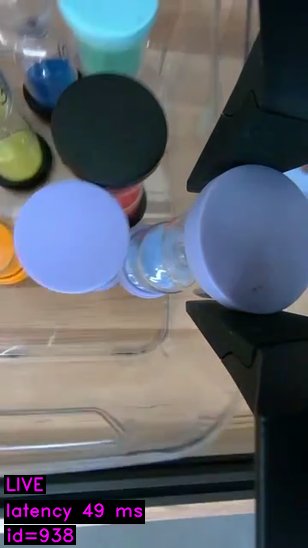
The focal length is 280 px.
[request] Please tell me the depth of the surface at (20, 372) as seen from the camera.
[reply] 19.6 centimetres
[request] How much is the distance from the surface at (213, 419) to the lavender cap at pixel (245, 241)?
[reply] 18.2 centimetres
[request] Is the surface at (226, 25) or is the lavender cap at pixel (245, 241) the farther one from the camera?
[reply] the surface at (226, 25)
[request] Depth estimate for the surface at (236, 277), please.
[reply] 7.5 centimetres
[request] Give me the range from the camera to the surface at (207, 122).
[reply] 22.4 centimetres
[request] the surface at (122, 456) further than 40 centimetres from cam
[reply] no
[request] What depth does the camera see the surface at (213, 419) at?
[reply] 21.1 centimetres
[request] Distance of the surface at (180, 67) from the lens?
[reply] 22.3 centimetres
